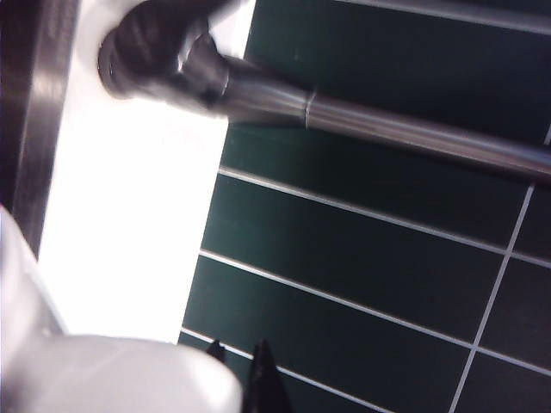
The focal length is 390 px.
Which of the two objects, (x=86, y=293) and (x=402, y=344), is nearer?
(x=86, y=293)

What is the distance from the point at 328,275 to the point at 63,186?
434mm

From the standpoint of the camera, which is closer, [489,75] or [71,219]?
[71,219]

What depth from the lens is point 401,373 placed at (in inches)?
23.98

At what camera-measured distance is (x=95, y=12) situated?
238 millimetres

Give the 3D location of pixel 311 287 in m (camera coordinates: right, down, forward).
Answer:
(0.049, 0.131, 0.622)

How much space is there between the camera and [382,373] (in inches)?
24.24

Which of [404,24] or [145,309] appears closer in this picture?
[145,309]

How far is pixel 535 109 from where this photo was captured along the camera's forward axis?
516 mm

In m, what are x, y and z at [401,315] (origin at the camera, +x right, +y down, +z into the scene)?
(0.183, 0.167, 0.594)

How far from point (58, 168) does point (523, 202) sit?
1.799 feet

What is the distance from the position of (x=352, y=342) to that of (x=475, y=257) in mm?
224

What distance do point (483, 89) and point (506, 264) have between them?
0.799 feet

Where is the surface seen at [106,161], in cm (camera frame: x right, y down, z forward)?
(-12.8, -3.2, 28.8)

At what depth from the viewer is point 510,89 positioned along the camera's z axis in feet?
1.706

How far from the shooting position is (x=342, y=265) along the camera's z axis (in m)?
0.605

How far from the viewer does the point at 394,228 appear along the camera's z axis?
1.894 feet

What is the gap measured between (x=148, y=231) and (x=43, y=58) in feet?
0.570

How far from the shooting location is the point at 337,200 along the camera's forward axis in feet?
1.939

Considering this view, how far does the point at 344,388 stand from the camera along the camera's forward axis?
2.082ft

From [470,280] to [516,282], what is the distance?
59mm

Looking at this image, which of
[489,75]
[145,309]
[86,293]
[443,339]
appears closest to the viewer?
[86,293]

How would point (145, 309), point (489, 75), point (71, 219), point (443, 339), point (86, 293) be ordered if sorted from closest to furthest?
point (71, 219) → point (86, 293) → point (145, 309) → point (489, 75) → point (443, 339)
